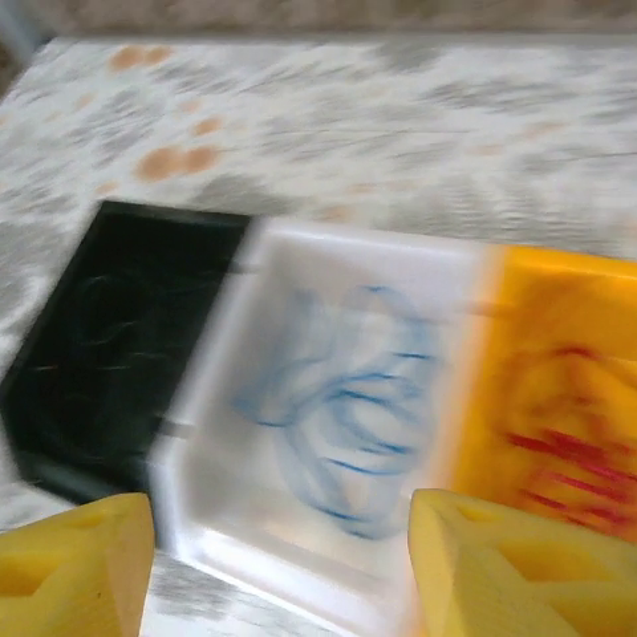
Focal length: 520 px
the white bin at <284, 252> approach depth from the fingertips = 20.2 cm
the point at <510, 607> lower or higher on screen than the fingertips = lower
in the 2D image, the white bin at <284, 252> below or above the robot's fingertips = above
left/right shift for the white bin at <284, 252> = 0.6 cm right
